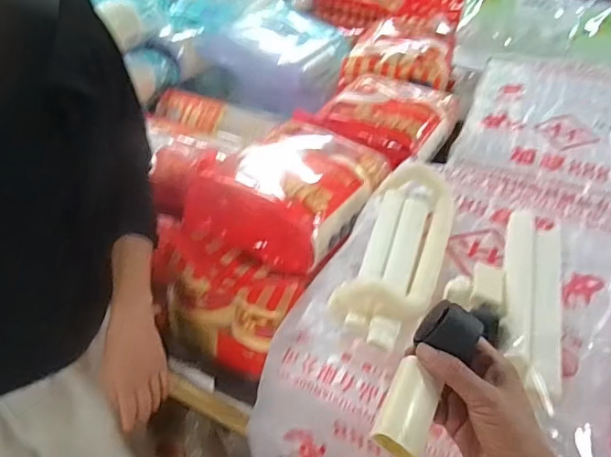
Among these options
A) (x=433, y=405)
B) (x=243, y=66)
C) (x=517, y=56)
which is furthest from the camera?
(x=243, y=66)

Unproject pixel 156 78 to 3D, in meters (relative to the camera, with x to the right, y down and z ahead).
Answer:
(-0.369, -0.373, 1.272)

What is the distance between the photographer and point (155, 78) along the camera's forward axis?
127.0 cm

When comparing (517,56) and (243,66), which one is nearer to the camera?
(517,56)

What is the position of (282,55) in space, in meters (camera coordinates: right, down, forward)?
(-0.055, -0.409, 1.210)

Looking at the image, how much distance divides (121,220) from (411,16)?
1330mm

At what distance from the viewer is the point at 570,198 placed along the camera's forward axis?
80.0 cm

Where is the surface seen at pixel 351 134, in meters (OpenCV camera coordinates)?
(0.084, -0.170, 0.930)

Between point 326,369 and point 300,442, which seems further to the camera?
point 300,442

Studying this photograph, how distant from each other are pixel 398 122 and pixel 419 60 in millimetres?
296

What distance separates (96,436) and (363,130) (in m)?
0.68

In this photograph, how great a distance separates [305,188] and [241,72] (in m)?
0.71

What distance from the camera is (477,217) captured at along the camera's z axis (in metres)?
0.74

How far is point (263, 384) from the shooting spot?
0.63m

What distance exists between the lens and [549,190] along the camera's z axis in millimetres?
815

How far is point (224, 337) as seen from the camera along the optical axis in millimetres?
825

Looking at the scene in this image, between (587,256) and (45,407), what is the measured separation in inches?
29.74

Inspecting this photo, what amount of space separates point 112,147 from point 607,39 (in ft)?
3.51

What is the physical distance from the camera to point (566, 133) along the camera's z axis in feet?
2.94

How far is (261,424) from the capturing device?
0.65 m

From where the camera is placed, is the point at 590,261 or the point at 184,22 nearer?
the point at 590,261

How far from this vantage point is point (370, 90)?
1.05 meters

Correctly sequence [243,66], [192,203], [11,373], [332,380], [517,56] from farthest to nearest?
1. [243,66]
2. [517,56]
3. [192,203]
4. [11,373]
5. [332,380]
